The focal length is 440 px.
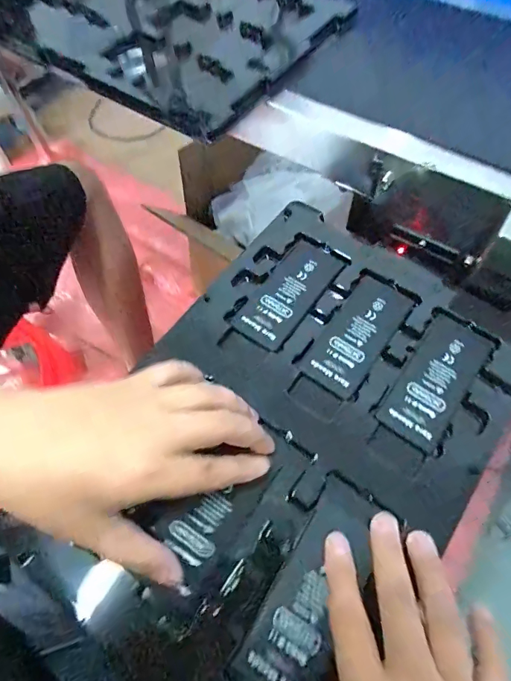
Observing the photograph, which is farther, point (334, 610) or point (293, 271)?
point (293, 271)

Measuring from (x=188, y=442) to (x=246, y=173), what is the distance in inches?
31.75

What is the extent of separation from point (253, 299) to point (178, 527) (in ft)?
0.550

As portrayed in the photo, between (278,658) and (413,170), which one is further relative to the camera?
(413,170)

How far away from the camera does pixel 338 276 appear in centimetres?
34.1

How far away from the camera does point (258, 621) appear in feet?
0.782

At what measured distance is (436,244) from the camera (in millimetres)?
369

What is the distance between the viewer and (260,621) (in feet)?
0.782

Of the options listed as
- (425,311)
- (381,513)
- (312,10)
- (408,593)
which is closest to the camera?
(408,593)

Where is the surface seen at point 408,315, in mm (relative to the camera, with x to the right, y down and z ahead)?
(115, -19, 328)

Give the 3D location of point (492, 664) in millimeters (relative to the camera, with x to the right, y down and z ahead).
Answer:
(112, 153, 206)

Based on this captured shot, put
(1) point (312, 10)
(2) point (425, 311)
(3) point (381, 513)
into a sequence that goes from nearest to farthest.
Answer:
1. (3) point (381, 513)
2. (2) point (425, 311)
3. (1) point (312, 10)

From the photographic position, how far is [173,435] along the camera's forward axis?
0.749 feet

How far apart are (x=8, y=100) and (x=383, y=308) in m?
1.600

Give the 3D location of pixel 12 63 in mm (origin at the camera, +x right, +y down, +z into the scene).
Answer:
(-727, -828, 1303)

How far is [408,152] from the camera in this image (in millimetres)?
334

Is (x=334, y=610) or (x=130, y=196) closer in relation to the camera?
(x=334, y=610)

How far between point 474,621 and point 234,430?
0.161 meters

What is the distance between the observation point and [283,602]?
9.52 inches

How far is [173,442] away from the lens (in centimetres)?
22.7

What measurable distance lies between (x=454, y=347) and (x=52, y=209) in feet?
2.257

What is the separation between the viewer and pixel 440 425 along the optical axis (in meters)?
0.288

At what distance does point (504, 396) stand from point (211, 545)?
21.5cm
